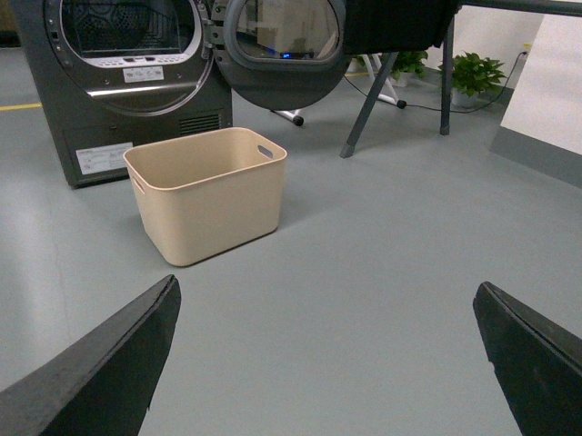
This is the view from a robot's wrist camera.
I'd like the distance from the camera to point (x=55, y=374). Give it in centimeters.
6.3
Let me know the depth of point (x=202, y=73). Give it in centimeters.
122.8
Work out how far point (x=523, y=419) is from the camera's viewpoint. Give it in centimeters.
8.4
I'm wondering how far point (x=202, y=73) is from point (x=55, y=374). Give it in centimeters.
130.9
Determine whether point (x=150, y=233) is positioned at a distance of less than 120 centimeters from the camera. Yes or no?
yes
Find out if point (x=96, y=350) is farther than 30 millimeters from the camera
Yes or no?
yes
